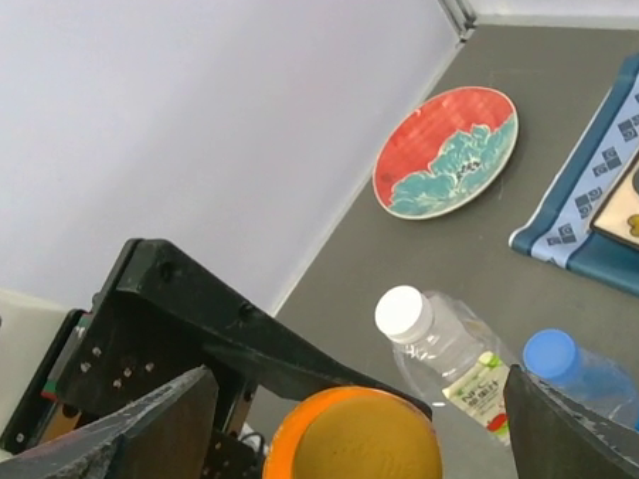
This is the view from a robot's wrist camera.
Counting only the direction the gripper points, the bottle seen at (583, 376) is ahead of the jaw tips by 104 mm.
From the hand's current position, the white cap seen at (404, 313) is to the right.
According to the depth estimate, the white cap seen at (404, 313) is 398 mm from the camera.
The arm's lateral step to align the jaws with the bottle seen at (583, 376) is 132 mm right.
